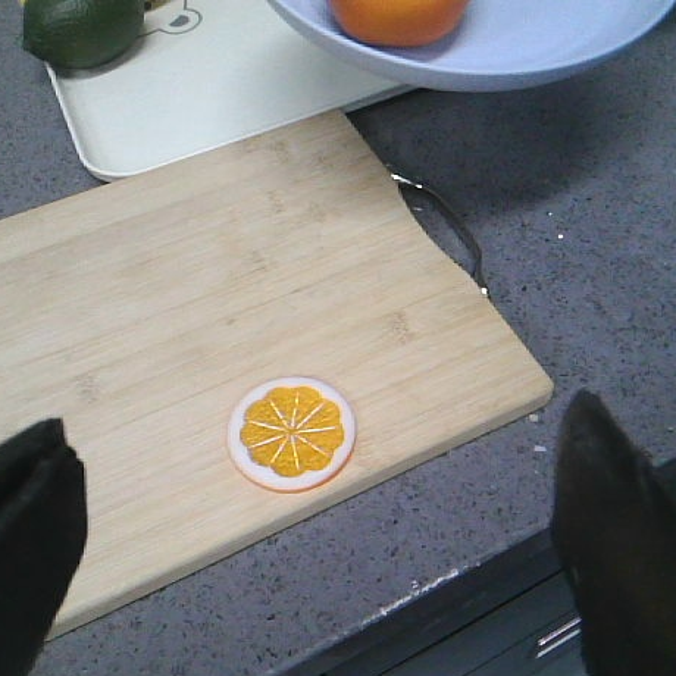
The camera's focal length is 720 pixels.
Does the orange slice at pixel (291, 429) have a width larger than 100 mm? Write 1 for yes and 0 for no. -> 0
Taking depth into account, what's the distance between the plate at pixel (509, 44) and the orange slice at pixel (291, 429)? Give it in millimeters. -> 233 mm
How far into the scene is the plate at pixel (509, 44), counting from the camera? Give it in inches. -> 15.2 in
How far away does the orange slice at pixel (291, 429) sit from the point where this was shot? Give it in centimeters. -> 32.7 cm
